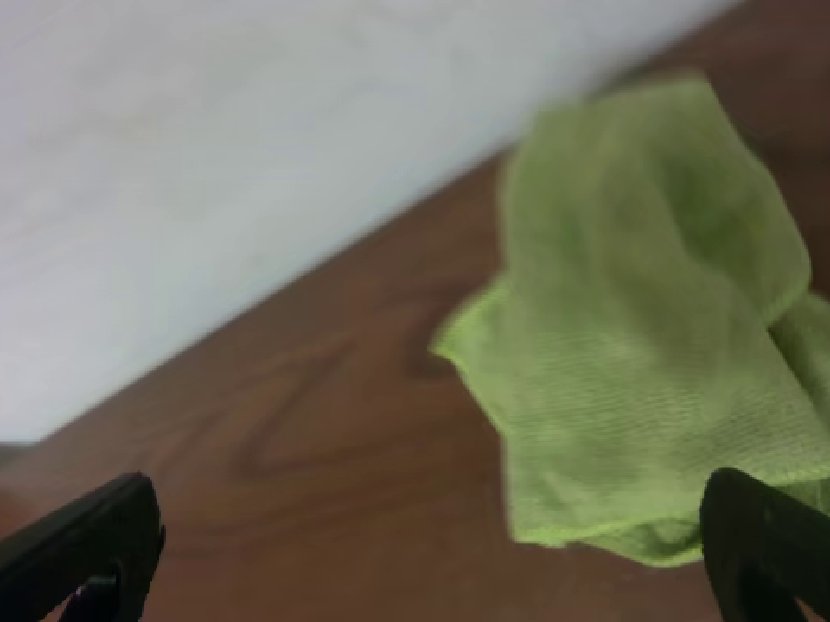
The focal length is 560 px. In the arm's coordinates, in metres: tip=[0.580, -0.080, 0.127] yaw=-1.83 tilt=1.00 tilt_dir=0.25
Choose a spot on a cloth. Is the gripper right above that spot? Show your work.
Cloth: pixel (656, 360)
Where the gripper would land: (625, 528)
Offset right in the picture ≈ 0.018 m
Offset up in the picture ≈ 0.048 m
Picture right, in the arm's axes = (cos(yaw), sin(yaw)) = (cos(-1.83), sin(-1.83)) = (-0.256, -0.967)
Picture up, in the arm's axes = (-sin(yaw), cos(yaw)) = (0.967, -0.256)
Move = offset right · picture right + offset up · picture up = 0.018 · (-0.256, -0.967) + 0.048 · (0.967, -0.256) = (0.042, -0.030) m
Goal = tip + move = (0.580, -0.080) + (0.042, -0.030) = (0.622, -0.110) m
Length of the move = √(0.042² + (-0.030)²) = 0.052 m
Lined up (within 0.02 m)? 0.052 ≥ 0.02, so no
